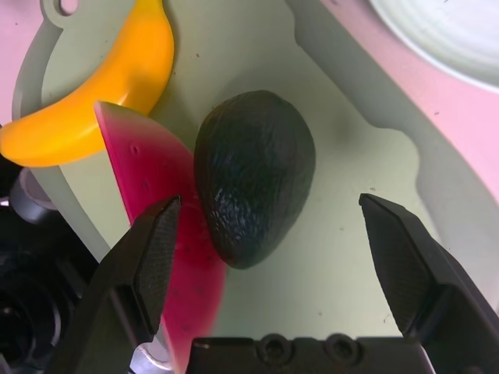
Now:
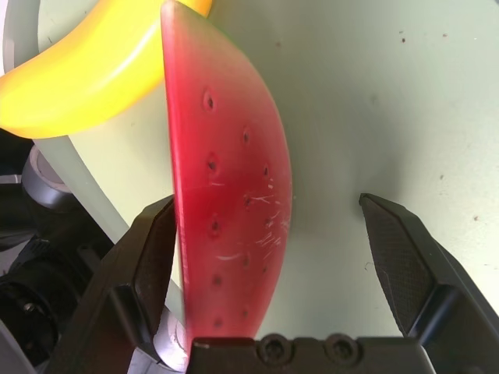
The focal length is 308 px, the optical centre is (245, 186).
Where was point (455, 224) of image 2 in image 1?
[328, 242]
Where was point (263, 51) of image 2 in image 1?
[201, 113]
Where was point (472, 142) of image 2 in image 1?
[335, 185]
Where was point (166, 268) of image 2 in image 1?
on the gripper
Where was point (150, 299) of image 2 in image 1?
on the gripper
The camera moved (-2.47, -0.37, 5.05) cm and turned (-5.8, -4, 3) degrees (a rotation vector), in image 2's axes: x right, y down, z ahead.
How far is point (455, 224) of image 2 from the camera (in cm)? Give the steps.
In image 1: (328, 242)
Lens distortion: small
Corrected for the turn = (328, 242) rotated by (5.8, 4, -3) degrees = (352, 206)
Disparity in x = 352 - 455 = -103 px
Pixels from centre = 352 - 245 = 107 px
Depth = (focal length · move right - pixels from centre · move ahead) / disparity = (308 · (-2.47) - 107 · 5.05) / (-103) = (-760.76 - 540.35) / (-103) = -1301.11 / (-103) = 12.6 cm
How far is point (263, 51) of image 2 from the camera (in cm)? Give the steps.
In image 1: (201, 113)
Lens distortion: small
Corrected for the turn = (201, 113) rotated by (5.8, 4, -3) degrees = (217, 82)
Disparity in x = 217 - 263 = -46 px
Pixels from centre = 217 - 245 = -28 px
Depth = (focal length · move right - pixels from centre · move ahead) / disparity = (308 · (-2.47) - (-28) · 5.05) / (-46) = (-760.76 - (-141.4)) / (-46) = -619.36 / (-46) = 13.5 cm
